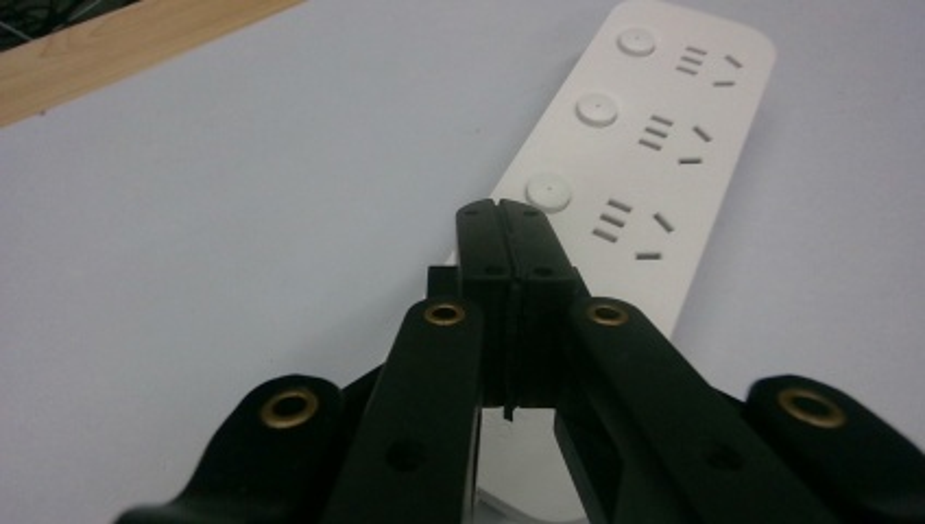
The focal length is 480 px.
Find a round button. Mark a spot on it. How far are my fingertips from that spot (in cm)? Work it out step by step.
Where the fingertips would meet: pixel (483, 241), depth ≈ 10.8 cm
Round button: pixel (550, 193), depth ≈ 15.5 cm
Ahead = object depth - fingertip depth = 15.5 - 10.8 = 4.7 cm
Right of the fingertips ≈ 2.4 cm
Down from the fingertips ≈ -1.8 cm
Distance = √(ahead² + right² + down²) = √(4.7² + 2.4² + (-1.8)²) = 5.6 cm
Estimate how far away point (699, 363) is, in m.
0.158
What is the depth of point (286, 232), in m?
0.190
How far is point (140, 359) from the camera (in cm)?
16.7
